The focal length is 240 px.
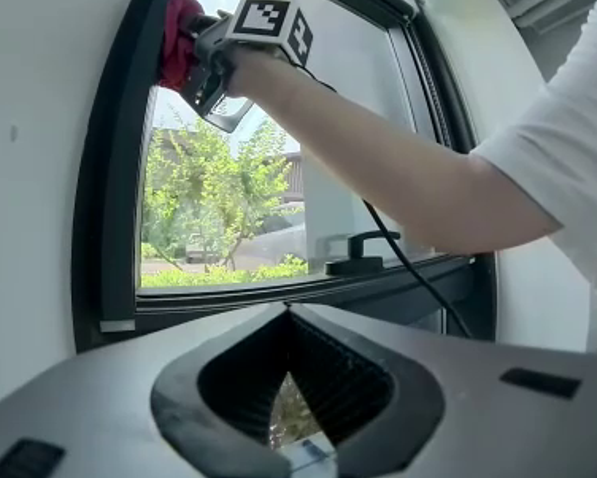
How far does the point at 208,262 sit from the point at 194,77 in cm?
25.2

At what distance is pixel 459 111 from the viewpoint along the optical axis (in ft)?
1.692

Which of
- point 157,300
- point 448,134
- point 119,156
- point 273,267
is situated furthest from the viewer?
point 448,134

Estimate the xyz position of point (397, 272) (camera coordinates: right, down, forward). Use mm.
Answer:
(169, 61, 404)

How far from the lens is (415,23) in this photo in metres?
0.533

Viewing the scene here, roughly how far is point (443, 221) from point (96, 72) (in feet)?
1.094

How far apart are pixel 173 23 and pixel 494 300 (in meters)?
0.840

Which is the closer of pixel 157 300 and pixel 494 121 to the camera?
pixel 157 300

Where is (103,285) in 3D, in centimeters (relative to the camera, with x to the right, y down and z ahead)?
(-16.9, 4.9, 17.7)

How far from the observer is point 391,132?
0.620 feet

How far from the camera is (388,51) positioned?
1.986ft

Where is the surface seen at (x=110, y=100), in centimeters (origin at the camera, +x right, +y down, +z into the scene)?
(-18.4, -12.6, 16.6)

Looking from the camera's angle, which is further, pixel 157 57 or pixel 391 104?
pixel 391 104

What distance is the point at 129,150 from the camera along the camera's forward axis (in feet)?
0.615

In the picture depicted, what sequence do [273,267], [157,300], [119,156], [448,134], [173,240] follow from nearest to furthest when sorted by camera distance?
[119,156]
[157,300]
[173,240]
[273,267]
[448,134]

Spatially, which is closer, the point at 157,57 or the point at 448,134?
the point at 157,57

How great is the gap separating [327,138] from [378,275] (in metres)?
0.258

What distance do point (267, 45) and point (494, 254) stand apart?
0.659 meters

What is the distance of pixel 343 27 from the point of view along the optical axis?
513 millimetres

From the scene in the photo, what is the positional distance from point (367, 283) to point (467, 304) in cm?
41.0

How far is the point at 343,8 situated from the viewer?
1.666 ft

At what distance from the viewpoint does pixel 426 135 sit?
0.568m

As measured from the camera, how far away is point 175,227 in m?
0.309
